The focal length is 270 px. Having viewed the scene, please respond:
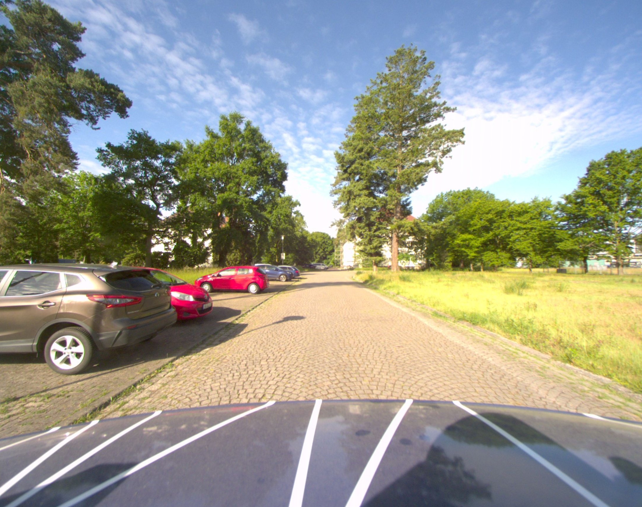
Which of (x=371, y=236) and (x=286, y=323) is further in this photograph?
(x=371, y=236)

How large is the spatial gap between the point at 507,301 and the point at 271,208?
3851 centimetres

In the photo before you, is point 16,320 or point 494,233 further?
point 494,233

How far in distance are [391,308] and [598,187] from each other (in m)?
26.5

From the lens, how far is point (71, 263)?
68703 millimetres

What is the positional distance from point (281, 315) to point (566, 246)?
2940 cm

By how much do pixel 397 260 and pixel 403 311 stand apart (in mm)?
27647

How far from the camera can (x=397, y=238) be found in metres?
35.6

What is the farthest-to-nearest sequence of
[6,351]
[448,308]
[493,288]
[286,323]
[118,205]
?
[118,205] > [493,288] > [448,308] > [286,323] > [6,351]

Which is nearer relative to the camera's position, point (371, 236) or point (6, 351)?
point (6, 351)

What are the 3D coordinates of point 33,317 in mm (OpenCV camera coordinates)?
(-3945, 881, 3616)

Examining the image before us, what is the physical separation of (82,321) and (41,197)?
2491 cm

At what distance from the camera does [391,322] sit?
7.49 metres

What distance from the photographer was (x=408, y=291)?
13.6 meters

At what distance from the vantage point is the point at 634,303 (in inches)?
398

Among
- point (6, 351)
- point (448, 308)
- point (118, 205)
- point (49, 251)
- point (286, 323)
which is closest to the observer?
point (6, 351)

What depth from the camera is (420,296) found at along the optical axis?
11.6 m

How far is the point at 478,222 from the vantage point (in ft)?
127

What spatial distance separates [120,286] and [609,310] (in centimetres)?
1357

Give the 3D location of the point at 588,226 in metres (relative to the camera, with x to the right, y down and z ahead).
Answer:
(25.26, -2.54, 25.55)

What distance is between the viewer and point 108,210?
1158 inches

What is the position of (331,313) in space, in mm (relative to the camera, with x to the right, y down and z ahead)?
(358, 1980, 8735)

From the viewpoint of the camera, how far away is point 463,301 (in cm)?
1039
